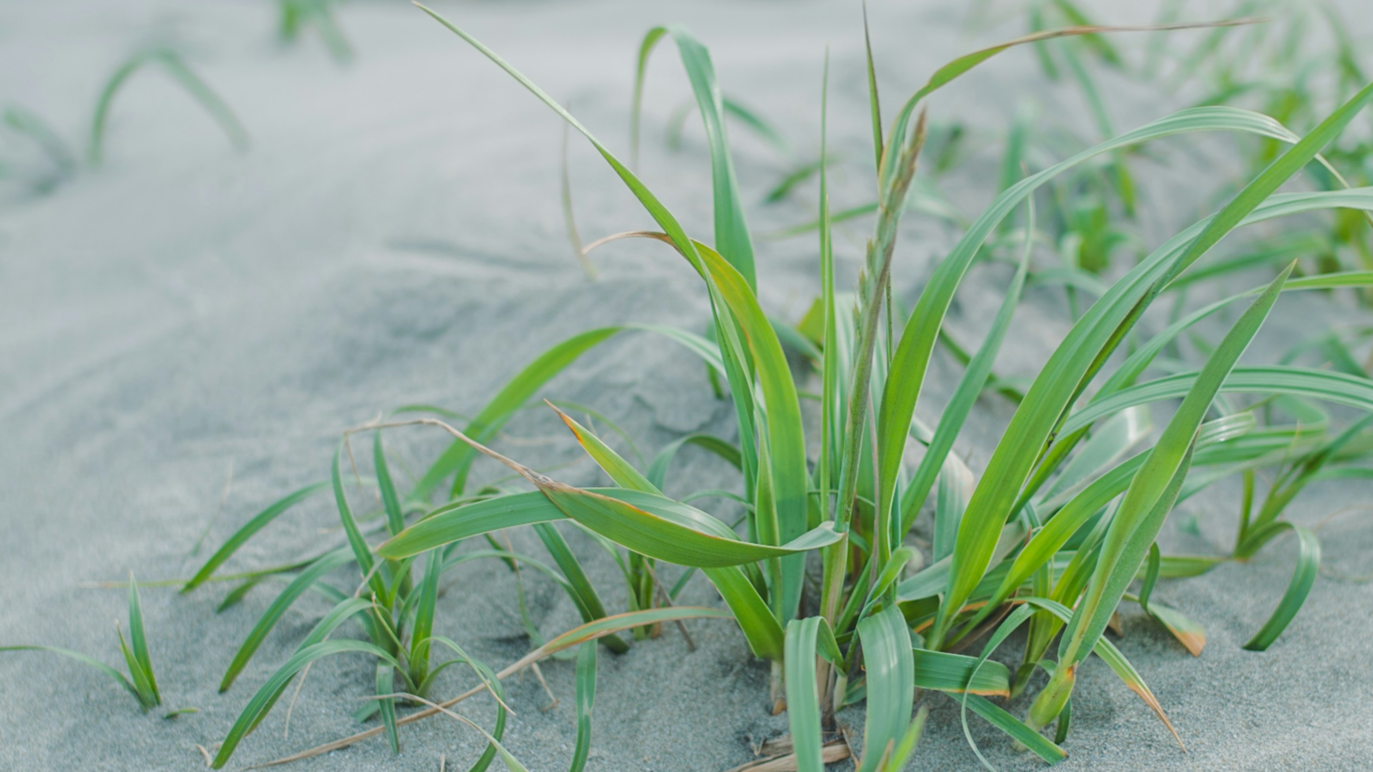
What's the distance to the long curved grass blade located at <1157, 488> from the camera position (m)?
0.537 meters
The spot at pixel <229, 483> — depth (m)?
0.690 meters
The spot at pixel <275, 387> vs the spot at pixel <1126, 735>: is the first one nearer the camera? Reply YES or NO.
NO
What's the distance to the spot at pixel <1058, 586> from the camera position (m)?
0.579 meters
Please compute the straight-line distance between the long curved grass blade located at <1157, 488> and the spot at pixel <1058, 586>. In m, please.
0.057 meters
